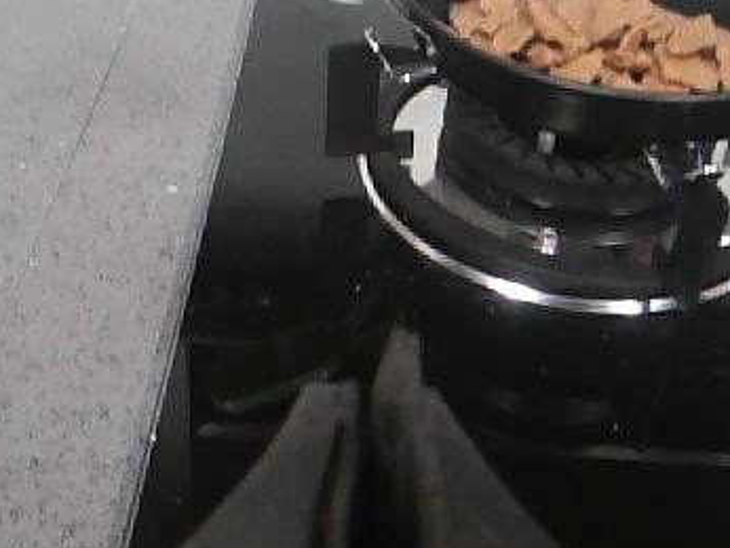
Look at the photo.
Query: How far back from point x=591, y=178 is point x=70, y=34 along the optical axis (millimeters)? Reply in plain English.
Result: 130 mm more distance.
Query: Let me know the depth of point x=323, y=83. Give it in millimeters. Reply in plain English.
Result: The depth is 483 mm.
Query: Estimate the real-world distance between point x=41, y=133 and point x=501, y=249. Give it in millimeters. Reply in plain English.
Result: ~207 mm
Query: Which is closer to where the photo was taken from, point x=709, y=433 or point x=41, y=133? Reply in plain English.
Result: Point x=709, y=433, it seems.
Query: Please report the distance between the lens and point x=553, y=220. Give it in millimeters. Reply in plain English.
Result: I'd say 386 mm.
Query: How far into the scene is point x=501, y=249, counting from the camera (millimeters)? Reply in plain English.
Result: I'd estimate 375 mm.
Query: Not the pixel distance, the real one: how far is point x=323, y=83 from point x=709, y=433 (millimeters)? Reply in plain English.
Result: My estimate is 242 mm.
